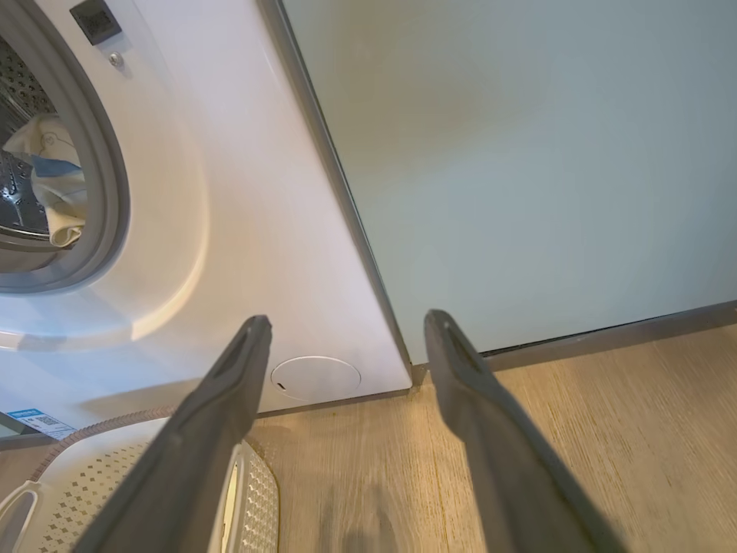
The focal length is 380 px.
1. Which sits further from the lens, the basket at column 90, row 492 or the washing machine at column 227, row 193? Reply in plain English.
From the camera's viewpoint, the farther of the washing machine at column 227, row 193 and the basket at column 90, row 492 is the basket.
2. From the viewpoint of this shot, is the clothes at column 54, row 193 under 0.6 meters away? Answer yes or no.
Yes
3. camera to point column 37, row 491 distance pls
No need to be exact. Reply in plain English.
The camera is separated from point column 37, row 491 by 0.40 meters.
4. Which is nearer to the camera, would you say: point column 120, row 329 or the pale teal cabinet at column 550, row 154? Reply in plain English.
Between point column 120, row 329 and the pale teal cabinet at column 550, row 154, the one that comes first in depth is the pale teal cabinet at column 550, row 154.
